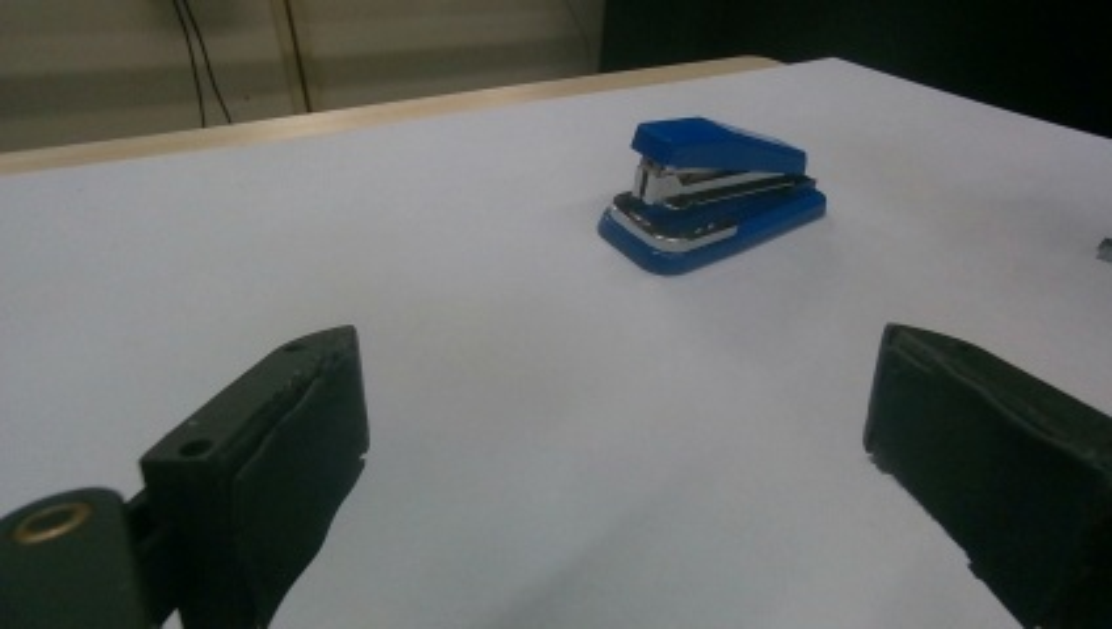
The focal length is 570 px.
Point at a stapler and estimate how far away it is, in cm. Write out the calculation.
Location: (725, 190)
Opposite edges: (694, 269), (741, 129)
Size in pixels = sqrt((741 - 694)^2 + (269 - 129)^2) = 148 px
Actual size: about 7.1 cm
Depth = focal length * actual size / size in pixels = 570 * 7.1 / 148 = 27.3 cm
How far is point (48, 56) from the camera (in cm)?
104.2
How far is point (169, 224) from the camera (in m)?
0.276
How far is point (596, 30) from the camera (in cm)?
175.9
